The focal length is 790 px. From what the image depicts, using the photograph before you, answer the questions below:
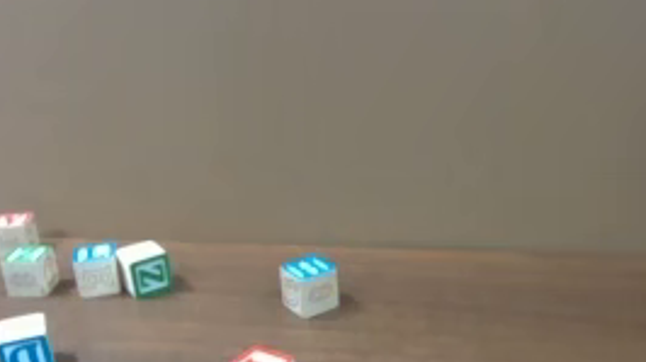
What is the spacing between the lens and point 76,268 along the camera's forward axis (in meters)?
0.576

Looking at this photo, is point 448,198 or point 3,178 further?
point 3,178

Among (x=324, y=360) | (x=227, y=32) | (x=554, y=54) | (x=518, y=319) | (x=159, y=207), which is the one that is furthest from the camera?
(x=159, y=207)

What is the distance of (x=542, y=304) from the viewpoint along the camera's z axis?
1.715 ft

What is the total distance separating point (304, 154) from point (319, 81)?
6.0cm

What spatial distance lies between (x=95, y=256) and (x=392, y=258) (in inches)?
8.74

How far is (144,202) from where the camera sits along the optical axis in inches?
26.69

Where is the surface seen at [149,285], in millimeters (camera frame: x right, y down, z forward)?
(-127, 77, 578)

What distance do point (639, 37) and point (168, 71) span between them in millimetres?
346

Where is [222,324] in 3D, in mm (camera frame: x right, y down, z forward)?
(-68, 97, 528)

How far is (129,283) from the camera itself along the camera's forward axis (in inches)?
22.65

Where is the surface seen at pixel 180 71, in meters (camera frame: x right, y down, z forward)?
(-0.109, -0.083, 0.627)

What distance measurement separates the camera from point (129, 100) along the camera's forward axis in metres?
0.647

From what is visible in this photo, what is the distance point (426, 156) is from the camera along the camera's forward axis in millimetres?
605

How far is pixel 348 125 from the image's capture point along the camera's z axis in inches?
24.05

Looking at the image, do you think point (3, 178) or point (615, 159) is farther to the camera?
point (3, 178)

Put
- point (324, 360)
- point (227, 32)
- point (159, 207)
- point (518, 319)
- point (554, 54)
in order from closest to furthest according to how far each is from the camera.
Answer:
point (324, 360)
point (518, 319)
point (554, 54)
point (227, 32)
point (159, 207)

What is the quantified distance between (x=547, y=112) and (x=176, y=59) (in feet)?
0.929

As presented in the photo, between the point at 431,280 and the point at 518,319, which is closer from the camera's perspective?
the point at 518,319

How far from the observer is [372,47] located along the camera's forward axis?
586mm

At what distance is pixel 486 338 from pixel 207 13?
31.5 centimetres

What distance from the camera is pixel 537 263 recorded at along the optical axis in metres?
0.581

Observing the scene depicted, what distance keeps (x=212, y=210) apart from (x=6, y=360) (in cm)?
23.3
